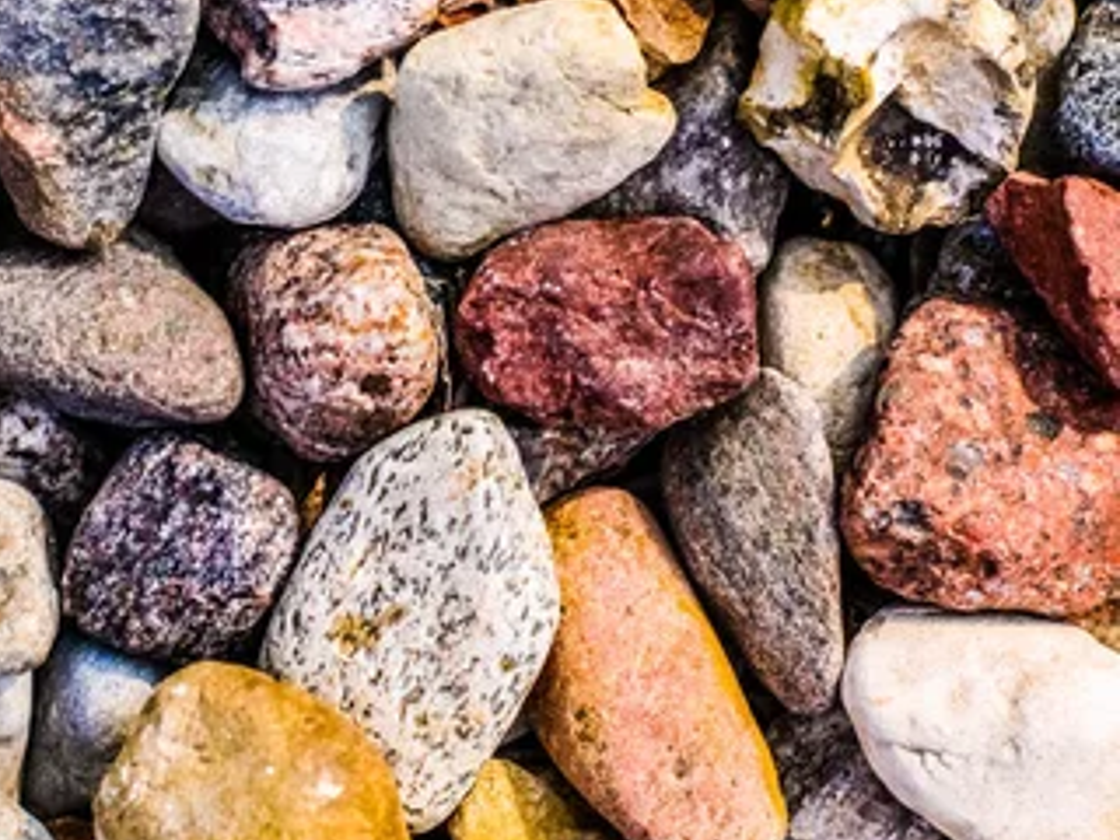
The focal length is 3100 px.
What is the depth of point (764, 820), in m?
0.353
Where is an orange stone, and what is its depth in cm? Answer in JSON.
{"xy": [649, 698], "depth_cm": 35.1}
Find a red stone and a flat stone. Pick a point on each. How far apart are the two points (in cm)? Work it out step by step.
Red stone: pixel (610, 323), depth ≈ 35.0 cm
Flat stone: pixel (425, 603), depth ≈ 34.3 cm
Gap across the image ≈ 3.7 cm
Depth gap = 35.0 − 34.3 = 0.7 cm
Distance = √(gap across the image² + depth gap²) = √(3.7² + 0.7²) = 3.8 cm
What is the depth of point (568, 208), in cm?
35.7
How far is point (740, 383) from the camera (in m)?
0.351
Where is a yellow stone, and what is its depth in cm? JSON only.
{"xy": [260, 834], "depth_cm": 33.3}
